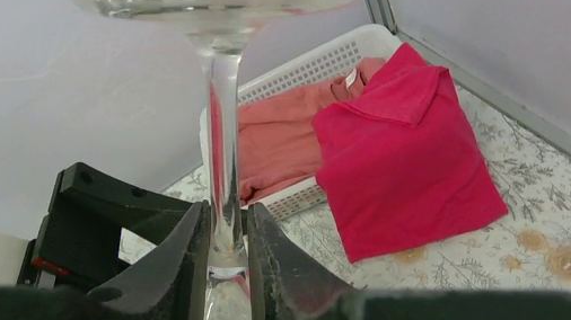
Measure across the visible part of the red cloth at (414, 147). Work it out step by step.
Real size ≈ 20.3 cm
Edge pixels: (322, 187), (469, 124)
Size in the image = √((469 - 322)² + (187 - 124)²) = 160 px
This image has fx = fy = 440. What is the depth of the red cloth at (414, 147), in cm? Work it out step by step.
Distance from the camera = focal length × real size / size in the image = 440 × 20.3 / 160 = 55.8 cm
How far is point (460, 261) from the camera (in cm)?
54.8
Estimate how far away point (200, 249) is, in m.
0.104
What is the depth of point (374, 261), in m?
0.598
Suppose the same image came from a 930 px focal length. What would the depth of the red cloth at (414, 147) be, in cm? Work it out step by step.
Distance from the camera = focal length × real size / size in the image = 930 × 20.3 / 160 = 118.0 cm
